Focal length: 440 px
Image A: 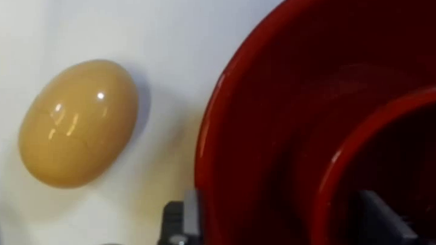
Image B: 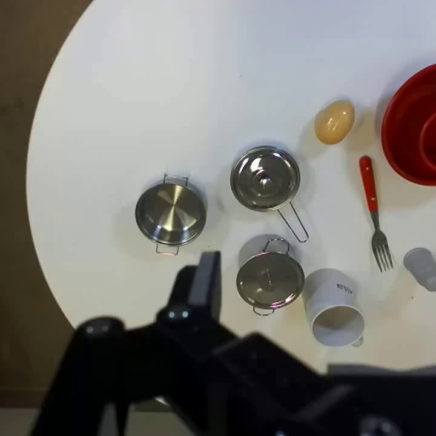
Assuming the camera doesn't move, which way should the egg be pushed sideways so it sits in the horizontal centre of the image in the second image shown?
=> left
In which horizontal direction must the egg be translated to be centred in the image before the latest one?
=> right
